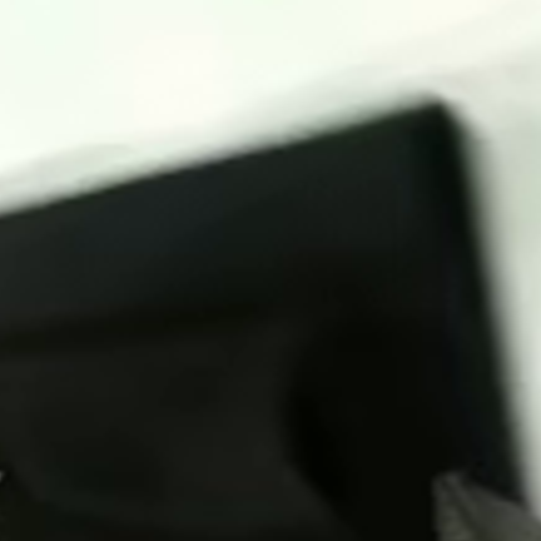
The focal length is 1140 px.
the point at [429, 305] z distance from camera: 229 mm
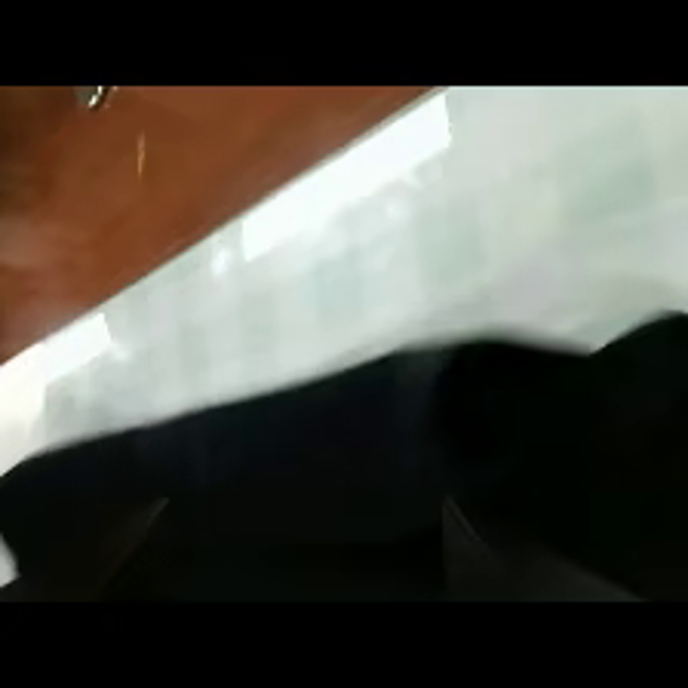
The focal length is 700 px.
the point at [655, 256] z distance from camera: 265 mm
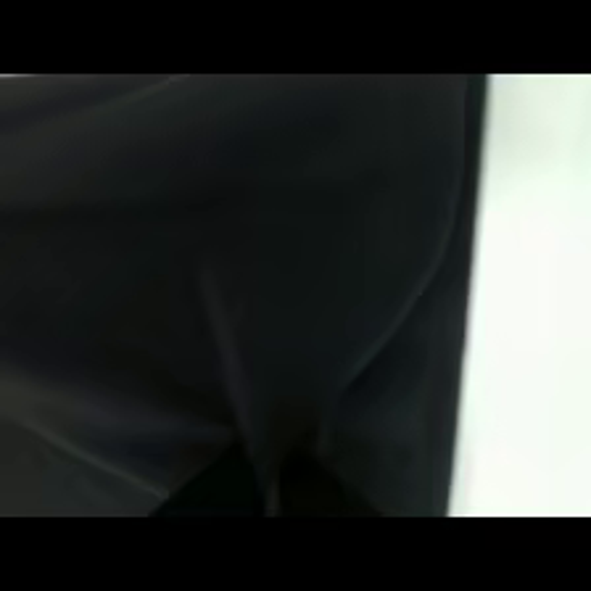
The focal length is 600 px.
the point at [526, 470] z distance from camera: 202 mm
